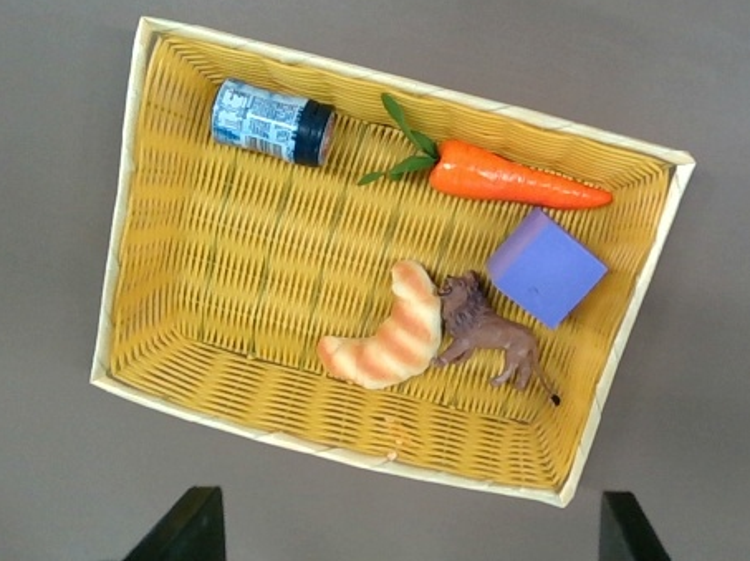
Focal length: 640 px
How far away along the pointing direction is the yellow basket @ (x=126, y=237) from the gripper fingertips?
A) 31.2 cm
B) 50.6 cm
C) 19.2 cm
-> A) 31.2 cm
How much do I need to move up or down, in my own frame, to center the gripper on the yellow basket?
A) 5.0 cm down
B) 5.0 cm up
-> B) 5.0 cm up
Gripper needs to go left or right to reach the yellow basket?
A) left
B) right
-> A) left
